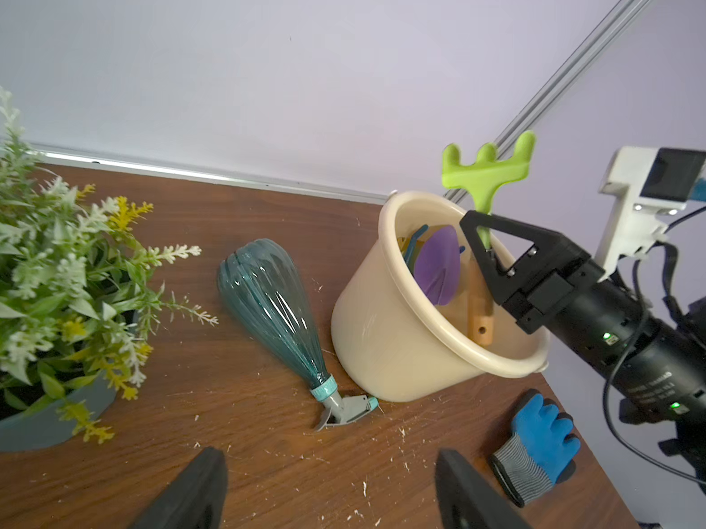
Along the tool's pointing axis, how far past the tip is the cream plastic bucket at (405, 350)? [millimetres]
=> 176 millimetres.
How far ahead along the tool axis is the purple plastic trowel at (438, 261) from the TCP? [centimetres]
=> 28.1 centimetres.
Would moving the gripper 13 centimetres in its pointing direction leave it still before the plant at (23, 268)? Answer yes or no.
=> No.
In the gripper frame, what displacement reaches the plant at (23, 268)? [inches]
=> Left: 5.3 inches / up: 1.3 inches / forward: 2.3 inches.
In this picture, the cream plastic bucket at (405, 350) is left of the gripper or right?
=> Right.
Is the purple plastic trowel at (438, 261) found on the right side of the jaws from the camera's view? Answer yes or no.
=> Yes.
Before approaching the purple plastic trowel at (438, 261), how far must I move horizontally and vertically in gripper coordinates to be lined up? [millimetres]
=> Right: 139 millimetres / down: 61 millimetres.
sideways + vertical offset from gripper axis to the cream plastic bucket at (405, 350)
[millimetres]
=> Right: 79 millimetres / down: 106 millimetres.
